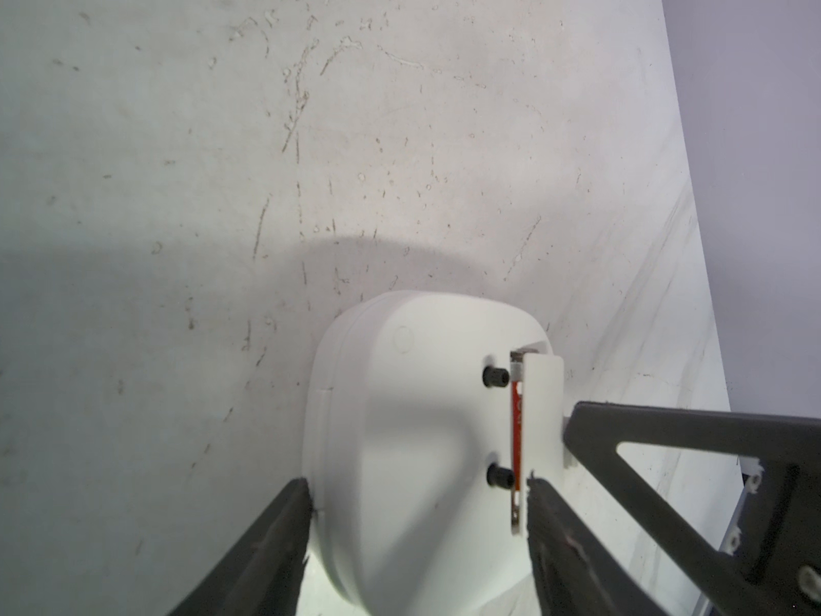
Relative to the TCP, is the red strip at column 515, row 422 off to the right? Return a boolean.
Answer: True
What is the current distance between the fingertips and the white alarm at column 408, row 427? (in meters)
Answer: Approximately 0.02 meters
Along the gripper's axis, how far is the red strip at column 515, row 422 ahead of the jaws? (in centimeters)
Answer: Approximately 3 centimeters
